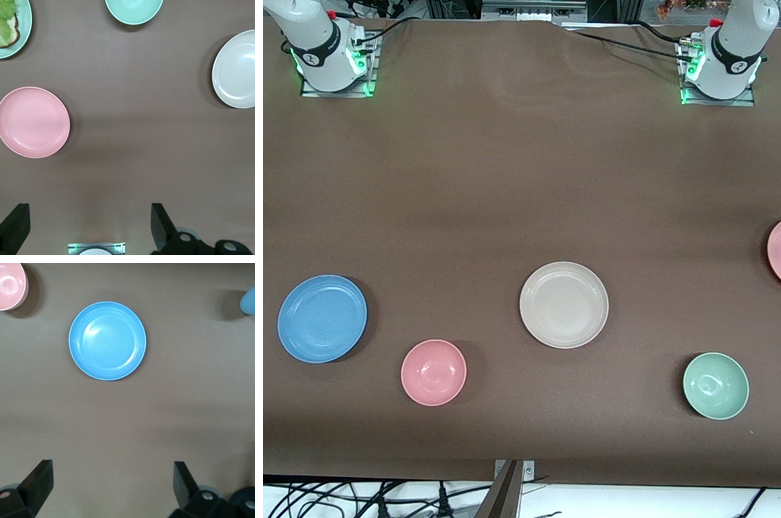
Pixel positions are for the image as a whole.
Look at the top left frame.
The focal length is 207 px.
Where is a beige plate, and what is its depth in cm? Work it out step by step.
Position in the image: (244, 68)
Opposite edges: (241, 32), (241, 108)
Size in pixels = 108 - 32 = 76 px
Real size ≈ 19.5 cm
Distance = focal length × real size / size in pixels = 207 × 19.5 / 76 = 53.1 cm
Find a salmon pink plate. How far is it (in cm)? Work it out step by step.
Position in the image: (32, 122)
Opposite edges: (32, 86), (32, 158)
Size in pixels = 158 - 86 = 72 px
Real size ≈ 19.7 cm
Distance = focal length × real size / size in pixels = 207 × 19.7 / 72 = 56.6 cm
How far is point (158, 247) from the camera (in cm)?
12.9
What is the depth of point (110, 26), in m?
0.516
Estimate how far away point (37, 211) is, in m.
0.649
